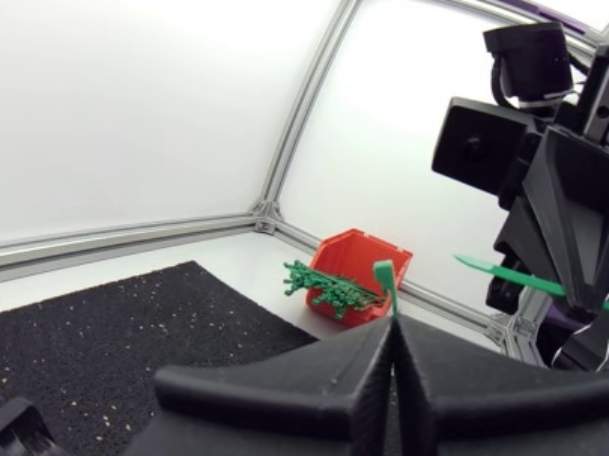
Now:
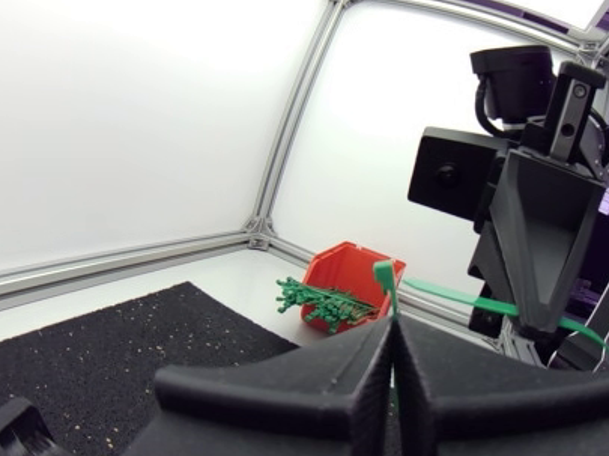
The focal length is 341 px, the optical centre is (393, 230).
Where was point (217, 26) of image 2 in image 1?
[235, 6]
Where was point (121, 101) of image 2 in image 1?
[134, 75]
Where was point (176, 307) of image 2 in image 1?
[180, 286]
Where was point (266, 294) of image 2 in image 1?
[272, 277]
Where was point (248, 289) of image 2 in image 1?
[253, 272]
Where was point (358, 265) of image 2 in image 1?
[365, 253]
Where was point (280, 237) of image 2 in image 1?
[287, 221]
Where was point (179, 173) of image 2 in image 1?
[189, 152]
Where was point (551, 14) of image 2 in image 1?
[568, 13]
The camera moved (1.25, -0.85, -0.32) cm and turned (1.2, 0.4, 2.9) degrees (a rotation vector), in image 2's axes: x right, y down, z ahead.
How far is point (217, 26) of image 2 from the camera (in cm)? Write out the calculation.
Match in image 1: (235, 6)
Lens distortion: too large to triangulate
Depth ≈ 49.3 cm
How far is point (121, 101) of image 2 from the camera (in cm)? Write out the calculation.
Match in image 1: (134, 75)
Lens distortion: too large to triangulate
Depth ≈ 37.3 cm
